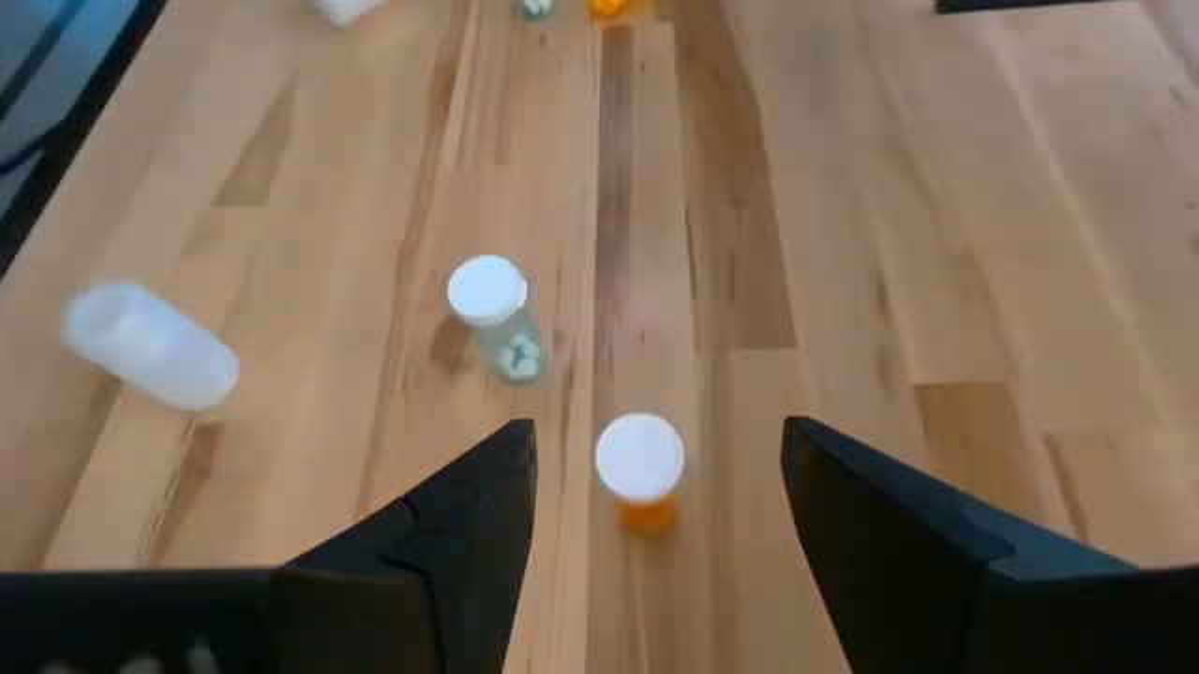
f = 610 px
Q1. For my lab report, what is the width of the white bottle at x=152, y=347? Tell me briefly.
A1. In reality, the white bottle at x=152, y=347 is 3.3 centimeters wide.

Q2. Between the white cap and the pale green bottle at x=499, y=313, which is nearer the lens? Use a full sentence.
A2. The pale green bottle at x=499, y=313 and the white cap differ in depth, and the closer of them is the white cap.

